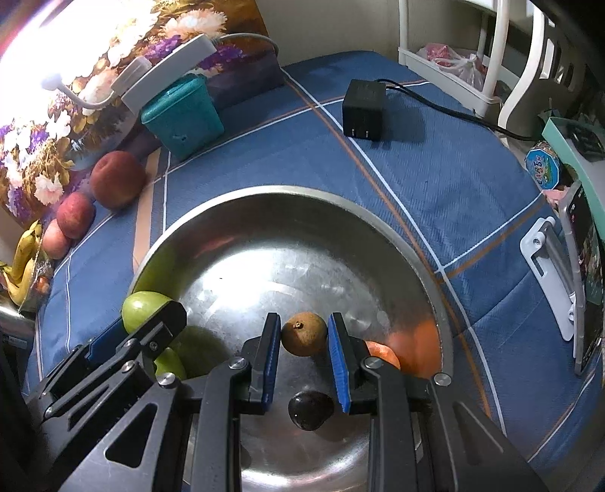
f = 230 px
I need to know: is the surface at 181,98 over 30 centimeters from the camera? no
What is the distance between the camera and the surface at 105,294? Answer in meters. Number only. 0.186
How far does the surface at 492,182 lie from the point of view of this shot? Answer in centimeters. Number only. 15.4
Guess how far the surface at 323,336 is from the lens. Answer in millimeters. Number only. 116
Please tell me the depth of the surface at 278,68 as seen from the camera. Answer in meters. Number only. 0.235
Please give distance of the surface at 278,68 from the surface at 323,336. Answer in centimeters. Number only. 32.5
